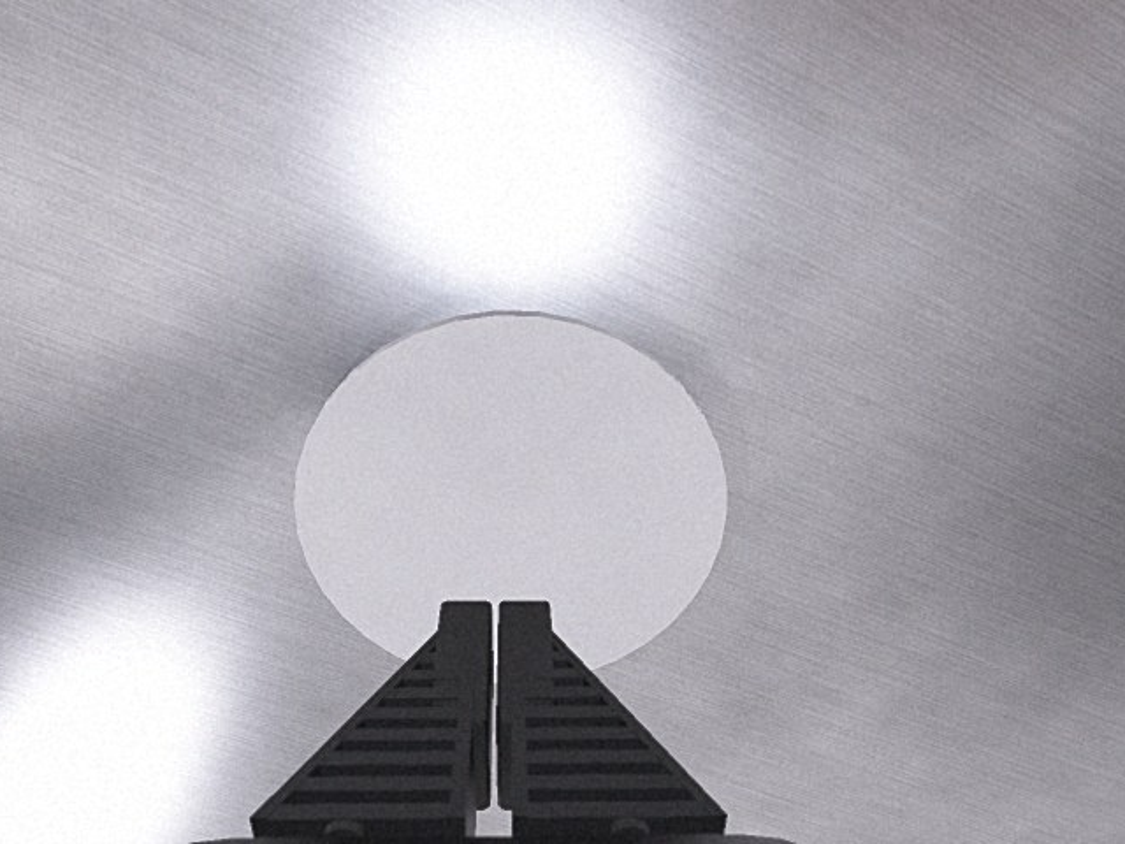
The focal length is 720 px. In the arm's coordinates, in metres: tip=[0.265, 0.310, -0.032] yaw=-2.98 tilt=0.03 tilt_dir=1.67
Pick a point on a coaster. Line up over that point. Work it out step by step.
Coaster: pixel (512, 484)
Spot straight below the gripper: (498, 539)
Gap right in the picture ≈ 0.003 m
Gap up in the picture ≈ 0.015 m
Picture right, in the arm's axes = (cos(yaw), sin(yaw)) = (cos(-2.98), sin(-2.98)) = (-0.987, -0.161)
Picture up, in the arm's axes = (-sin(yaw), cos(yaw)) = (0.161, -0.987)
Move = gap right * picture right + gap up * picture up = 0.003 * (-0.987, -0.161) + 0.015 * (0.161, -0.987) = (-0.001, -0.015) m
Target = tip + move = (0.265, 0.310) + (-0.001, -0.015) = (0.264, 0.295) m
Length of the move = sqrt((-0.001)^2 + (-0.015)^2) = 0.015 m
Lined up before moving (within 0.02 m)? 0.015 < 0.02, so yes
